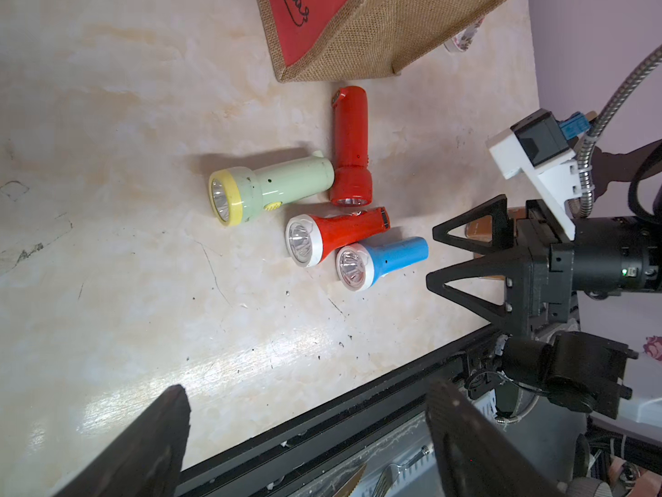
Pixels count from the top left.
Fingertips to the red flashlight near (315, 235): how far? 18.8 centimetres
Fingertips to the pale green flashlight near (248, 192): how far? 17.8 centimetres
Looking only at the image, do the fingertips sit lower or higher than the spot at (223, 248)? lower
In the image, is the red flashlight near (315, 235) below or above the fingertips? above
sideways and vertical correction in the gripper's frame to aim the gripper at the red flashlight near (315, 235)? right: 1.0 centimetres and down: 4.0 centimetres
